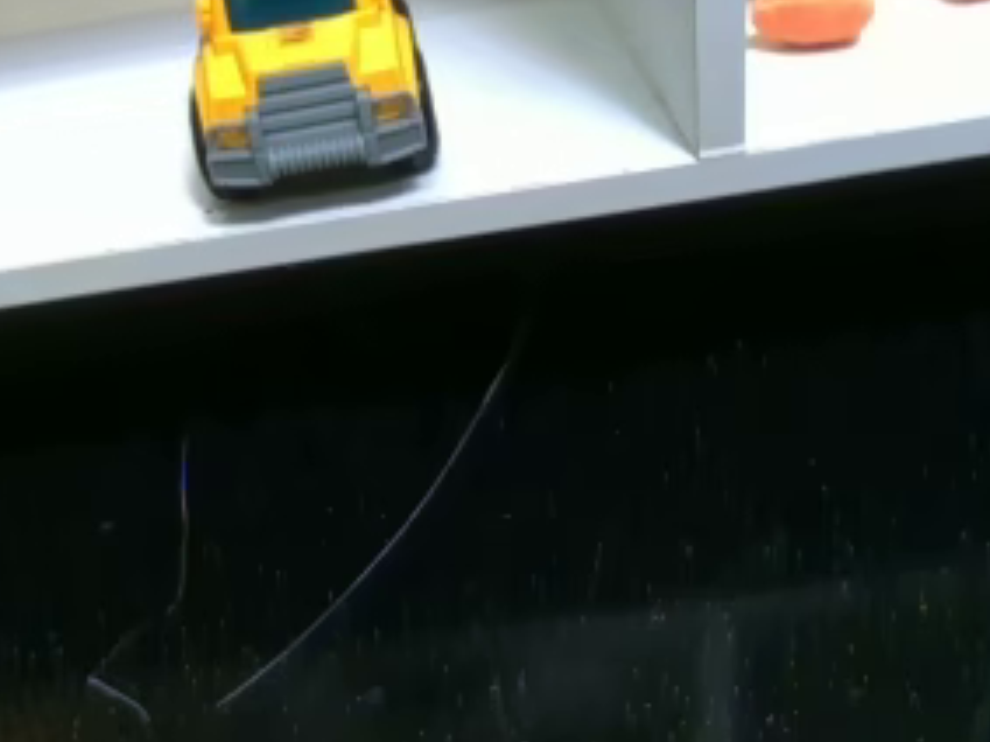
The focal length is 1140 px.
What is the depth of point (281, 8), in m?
0.29
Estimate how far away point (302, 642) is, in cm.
30.3
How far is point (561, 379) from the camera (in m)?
0.38
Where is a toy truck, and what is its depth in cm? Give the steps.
Pixel: (309, 103)
Opposite edges: (200, 41), (407, 11)
Size in the image = √((407 - 200)² + (41 - 11)²) = 209 px
True size ≈ 5.6 cm
Distance from the camera = focal length · true size / size in the image = 1140 · 5.6 / 209 = 30.5 cm
